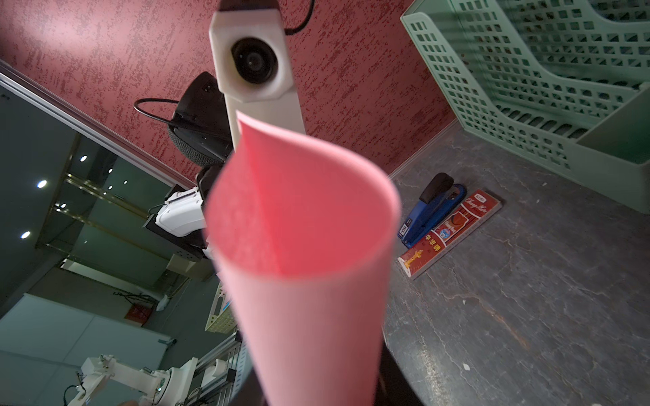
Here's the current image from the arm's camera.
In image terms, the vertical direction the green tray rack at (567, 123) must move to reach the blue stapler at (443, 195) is down.
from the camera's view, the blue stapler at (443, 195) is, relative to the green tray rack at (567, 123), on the left.
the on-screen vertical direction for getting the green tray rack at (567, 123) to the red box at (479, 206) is down
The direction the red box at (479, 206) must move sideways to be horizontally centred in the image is left.
